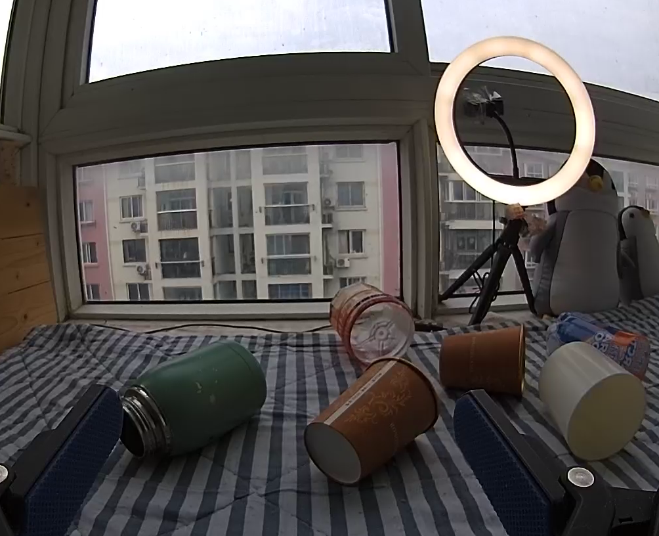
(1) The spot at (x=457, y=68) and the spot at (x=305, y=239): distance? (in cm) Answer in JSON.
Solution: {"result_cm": 39.9}
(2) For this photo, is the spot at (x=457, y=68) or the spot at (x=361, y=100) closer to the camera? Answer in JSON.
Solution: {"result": "spot at (x=457, y=68)"}
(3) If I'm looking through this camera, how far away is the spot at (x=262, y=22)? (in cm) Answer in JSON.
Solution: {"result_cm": 63.0}
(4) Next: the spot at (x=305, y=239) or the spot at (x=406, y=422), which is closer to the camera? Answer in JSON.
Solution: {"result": "spot at (x=406, y=422)"}
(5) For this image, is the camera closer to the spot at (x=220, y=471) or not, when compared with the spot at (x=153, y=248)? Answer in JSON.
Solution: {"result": true}
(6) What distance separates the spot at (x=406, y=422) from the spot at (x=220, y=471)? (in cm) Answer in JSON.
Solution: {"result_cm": 14.0}
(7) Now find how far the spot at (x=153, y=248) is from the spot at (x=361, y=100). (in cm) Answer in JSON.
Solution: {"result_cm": 47.4}
